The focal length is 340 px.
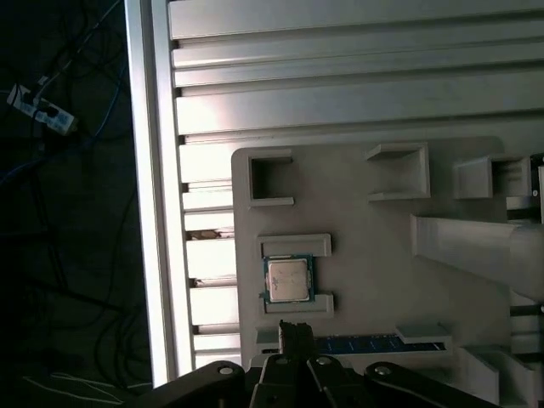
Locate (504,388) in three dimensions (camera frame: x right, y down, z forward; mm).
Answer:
(175, 135, 250)

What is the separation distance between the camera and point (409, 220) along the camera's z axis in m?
0.268

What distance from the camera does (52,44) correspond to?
1116 millimetres

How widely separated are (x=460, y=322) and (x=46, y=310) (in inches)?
51.01

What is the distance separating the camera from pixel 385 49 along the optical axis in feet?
0.893

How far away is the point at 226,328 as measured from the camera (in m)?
0.282

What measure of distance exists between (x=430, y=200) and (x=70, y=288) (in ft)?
3.989

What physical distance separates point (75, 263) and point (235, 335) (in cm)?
105.8

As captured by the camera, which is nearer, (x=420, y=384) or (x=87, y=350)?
(x=420, y=384)

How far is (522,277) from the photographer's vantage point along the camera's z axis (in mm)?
137

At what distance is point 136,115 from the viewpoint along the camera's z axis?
0.910ft

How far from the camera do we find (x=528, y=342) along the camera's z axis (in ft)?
0.898

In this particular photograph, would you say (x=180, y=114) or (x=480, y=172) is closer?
(x=480, y=172)

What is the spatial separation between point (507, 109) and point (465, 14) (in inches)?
3.30

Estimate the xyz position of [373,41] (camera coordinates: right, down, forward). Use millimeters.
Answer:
(83, -137, 272)

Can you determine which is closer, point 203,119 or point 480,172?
point 480,172

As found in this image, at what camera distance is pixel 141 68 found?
0.906ft
